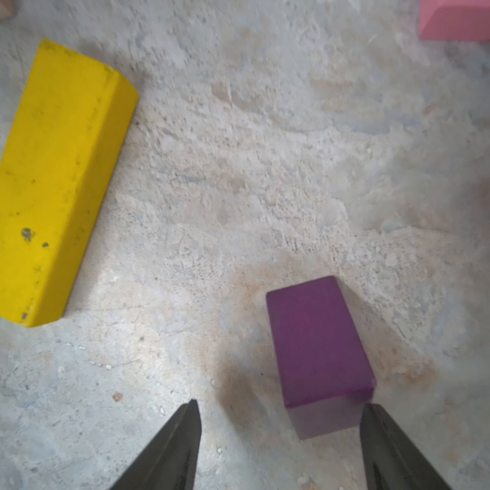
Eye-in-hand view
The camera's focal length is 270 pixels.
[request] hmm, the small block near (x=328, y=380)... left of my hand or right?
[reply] right
